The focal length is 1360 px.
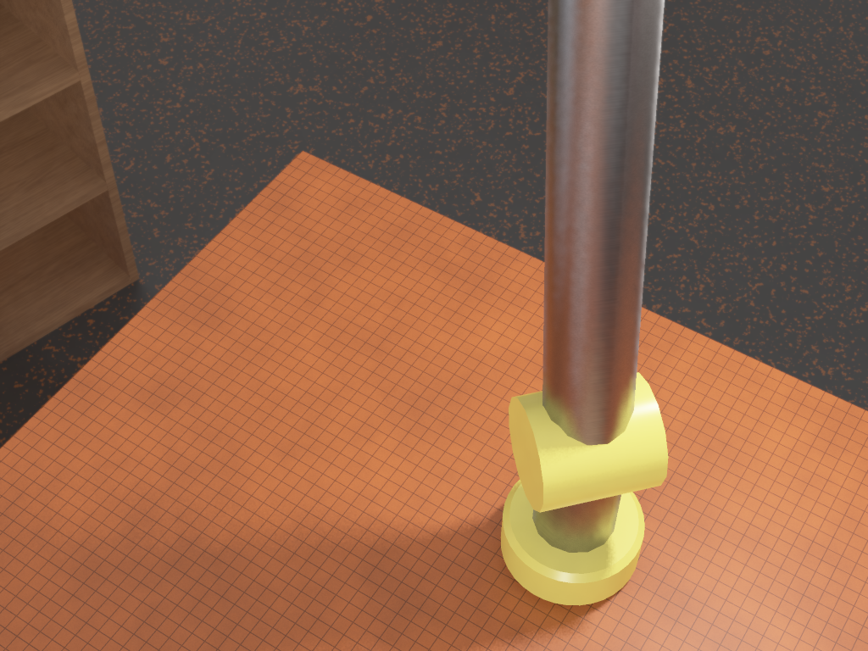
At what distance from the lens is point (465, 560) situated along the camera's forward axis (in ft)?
2.746

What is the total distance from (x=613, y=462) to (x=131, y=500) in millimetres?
320

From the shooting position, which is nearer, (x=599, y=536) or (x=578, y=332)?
(x=578, y=332)

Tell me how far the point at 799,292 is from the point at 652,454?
4.144 feet

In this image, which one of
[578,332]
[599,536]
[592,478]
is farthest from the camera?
[599,536]

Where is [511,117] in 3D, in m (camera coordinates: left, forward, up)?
(-0.122, 2.153, 0.328)

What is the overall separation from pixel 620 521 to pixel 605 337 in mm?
180

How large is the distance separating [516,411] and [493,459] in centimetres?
13.9

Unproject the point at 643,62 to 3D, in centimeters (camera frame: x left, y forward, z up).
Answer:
(-8.9, 58.2, 11.2)

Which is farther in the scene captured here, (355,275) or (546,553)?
(355,275)

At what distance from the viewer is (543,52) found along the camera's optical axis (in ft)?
7.394

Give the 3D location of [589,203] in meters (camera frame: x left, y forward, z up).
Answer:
(-0.071, 0.624, 0.056)

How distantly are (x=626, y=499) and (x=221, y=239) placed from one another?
369mm

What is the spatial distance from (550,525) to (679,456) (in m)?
0.137

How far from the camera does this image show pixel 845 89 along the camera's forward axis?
220.0 cm

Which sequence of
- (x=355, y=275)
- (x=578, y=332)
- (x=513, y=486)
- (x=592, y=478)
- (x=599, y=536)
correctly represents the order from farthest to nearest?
1. (x=355, y=275)
2. (x=513, y=486)
3. (x=599, y=536)
4. (x=592, y=478)
5. (x=578, y=332)

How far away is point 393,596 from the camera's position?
82.1 centimetres

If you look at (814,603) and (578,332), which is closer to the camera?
(578,332)

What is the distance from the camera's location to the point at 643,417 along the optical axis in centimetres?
73.0

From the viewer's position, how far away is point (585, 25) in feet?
1.862

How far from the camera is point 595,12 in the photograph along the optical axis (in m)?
0.562

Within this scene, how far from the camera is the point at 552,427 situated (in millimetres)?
723

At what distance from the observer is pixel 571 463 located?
72.2 cm
